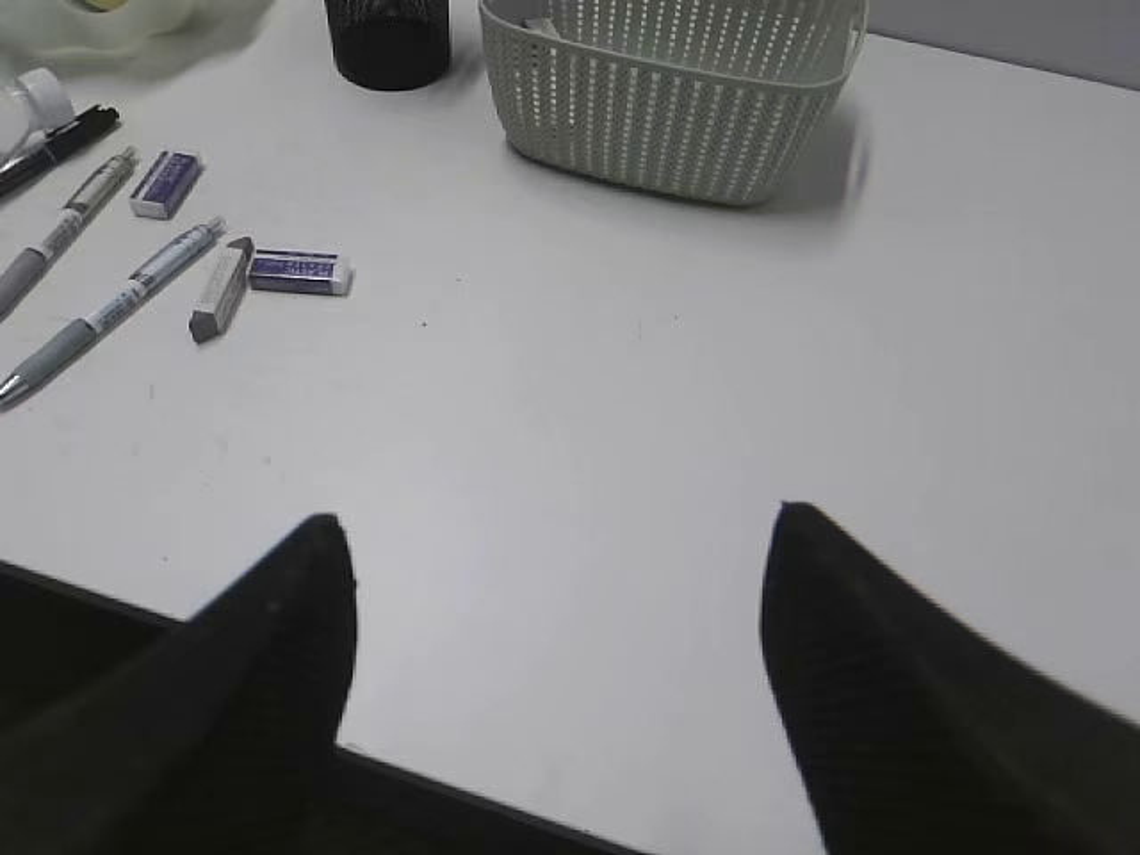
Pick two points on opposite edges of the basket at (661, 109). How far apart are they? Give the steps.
True span ~ 19.0 cm
Opposite edges: (494, 104), (838, 104)
Span in the image = 838 - 494 = 344 px
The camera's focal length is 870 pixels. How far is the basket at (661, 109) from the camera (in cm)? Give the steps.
Depth = focal length * true span / span in the image = 870 * 19.0 / 344 = 48.1 cm
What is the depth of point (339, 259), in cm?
45.4
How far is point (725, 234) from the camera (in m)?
0.499
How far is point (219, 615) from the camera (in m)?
0.089
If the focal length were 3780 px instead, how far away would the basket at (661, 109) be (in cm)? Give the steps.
Depth = focal length * true span / span in the image = 3780 * 19.0 / 344 = 208.8 cm
